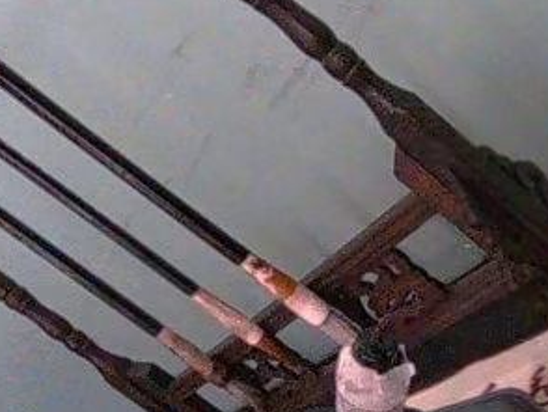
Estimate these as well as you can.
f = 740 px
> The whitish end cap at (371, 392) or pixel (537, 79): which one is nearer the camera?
the whitish end cap at (371, 392)
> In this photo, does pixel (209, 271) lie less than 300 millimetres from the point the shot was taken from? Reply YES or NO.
NO
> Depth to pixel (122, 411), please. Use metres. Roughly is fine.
0.76 metres
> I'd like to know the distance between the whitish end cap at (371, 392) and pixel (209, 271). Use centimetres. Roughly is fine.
41 centimetres
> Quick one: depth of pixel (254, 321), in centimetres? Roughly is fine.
37 centimetres
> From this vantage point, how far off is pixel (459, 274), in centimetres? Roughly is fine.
46 centimetres
